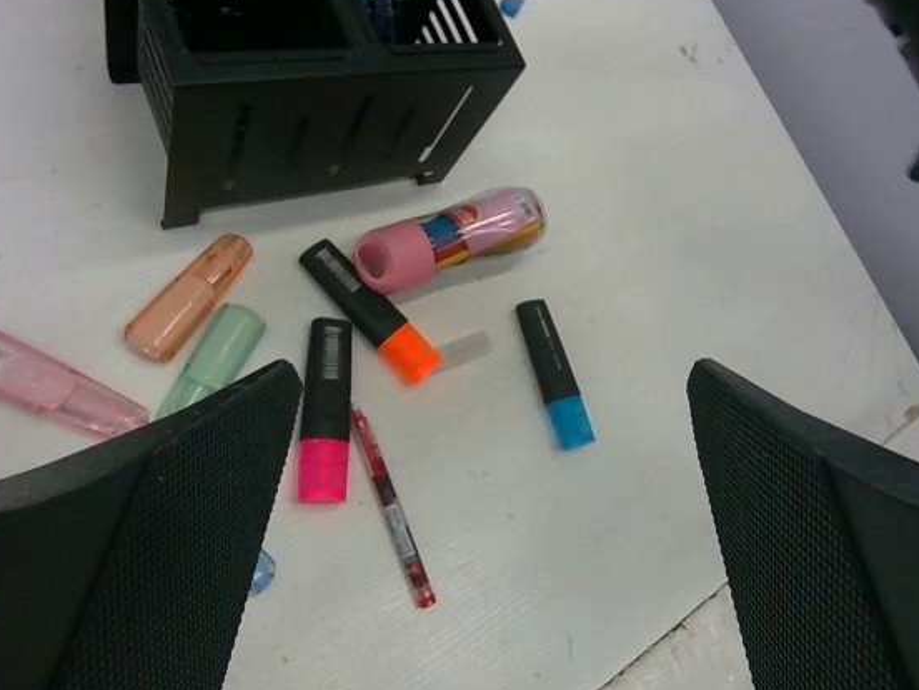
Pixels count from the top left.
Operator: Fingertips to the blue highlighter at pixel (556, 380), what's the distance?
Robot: about 11.5 in
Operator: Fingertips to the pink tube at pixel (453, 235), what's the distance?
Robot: about 10.8 in
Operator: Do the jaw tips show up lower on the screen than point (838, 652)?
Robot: no
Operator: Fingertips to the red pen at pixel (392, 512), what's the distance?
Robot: about 9.5 in
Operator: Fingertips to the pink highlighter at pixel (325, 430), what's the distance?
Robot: about 9.1 in
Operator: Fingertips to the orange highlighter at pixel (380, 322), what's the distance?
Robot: about 10.1 in
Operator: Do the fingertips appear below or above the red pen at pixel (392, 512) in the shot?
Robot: above
